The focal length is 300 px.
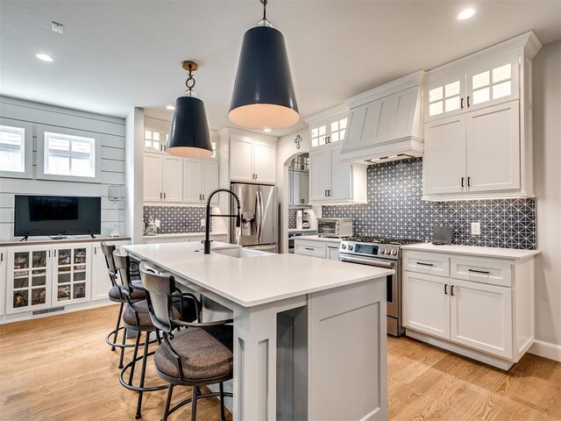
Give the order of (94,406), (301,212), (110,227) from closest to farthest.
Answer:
(94,406) < (110,227) < (301,212)

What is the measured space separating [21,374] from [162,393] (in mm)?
1299

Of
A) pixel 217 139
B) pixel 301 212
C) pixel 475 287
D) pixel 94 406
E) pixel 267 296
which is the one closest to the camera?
pixel 267 296

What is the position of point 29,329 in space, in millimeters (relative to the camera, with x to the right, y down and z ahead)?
(-2890, 1367, 3430)

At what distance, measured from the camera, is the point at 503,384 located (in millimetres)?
2273

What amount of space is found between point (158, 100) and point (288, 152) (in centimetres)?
233

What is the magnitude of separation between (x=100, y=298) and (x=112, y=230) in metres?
1.01

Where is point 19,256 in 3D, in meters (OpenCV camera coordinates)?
(-3.19, 0.56, 3.65)

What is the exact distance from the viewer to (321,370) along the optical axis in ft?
4.78

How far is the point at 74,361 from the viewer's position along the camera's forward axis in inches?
105

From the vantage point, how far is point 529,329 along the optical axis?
2602 millimetres

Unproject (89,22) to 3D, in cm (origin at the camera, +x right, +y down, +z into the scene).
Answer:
(-152, -150, 237)

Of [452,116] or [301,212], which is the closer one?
[452,116]

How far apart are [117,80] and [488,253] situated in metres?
4.11

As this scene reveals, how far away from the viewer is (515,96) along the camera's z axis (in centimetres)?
254

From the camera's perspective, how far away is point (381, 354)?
1731 mm

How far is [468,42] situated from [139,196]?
14.0 feet

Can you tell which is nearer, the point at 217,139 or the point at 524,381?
the point at 524,381

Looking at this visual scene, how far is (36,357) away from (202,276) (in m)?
2.37

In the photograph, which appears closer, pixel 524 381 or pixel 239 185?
pixel 524 381

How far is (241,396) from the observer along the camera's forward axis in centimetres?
127

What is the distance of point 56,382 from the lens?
233 centimetres

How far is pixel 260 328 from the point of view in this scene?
1235 millimetres
